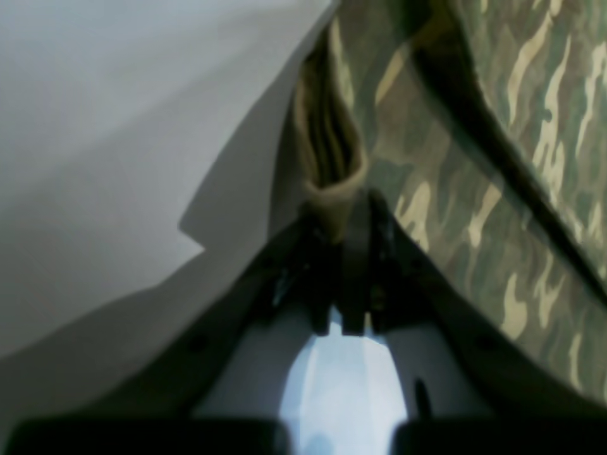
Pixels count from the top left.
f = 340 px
Query: I need to know: is the t-shirt near x=566, y=189 over 440 mm from the camera?
Result: no
Query: Camera distance of point x=344, y=434, in millimetres? Roughly is fine. Answer in a sentence.
Result: The depth is 129 mm.
Query: depth from camera for point x=193, y=38
Use millimetres. Roughly is fine. Tell me briefly.
Result: 109 mm.
Query: Quick one: depth of point x=344, y=352, in millimetres? Roughly is fine. Answer in a sentence.
Result: The depth is 131 mm.
